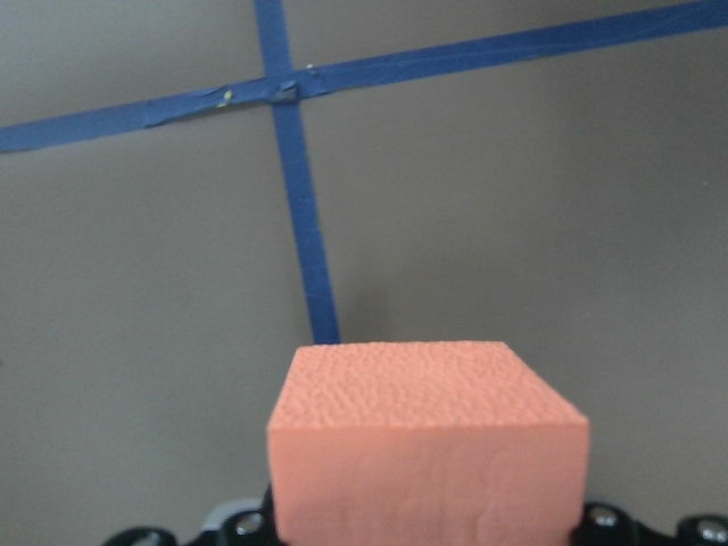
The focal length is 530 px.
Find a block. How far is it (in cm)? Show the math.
Location: (405, 444)
Edge pixels: (269, 443), (587, 443)
Apparent size = 587 - 269 = 318 px
Actual size ~ 6.1 cm
Depth = focal length * actual size / apparent size = 530 * 6.1 / 318 = 10.2 cm
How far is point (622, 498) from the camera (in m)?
0.197
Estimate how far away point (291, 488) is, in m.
0.102
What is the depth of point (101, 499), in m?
0.200
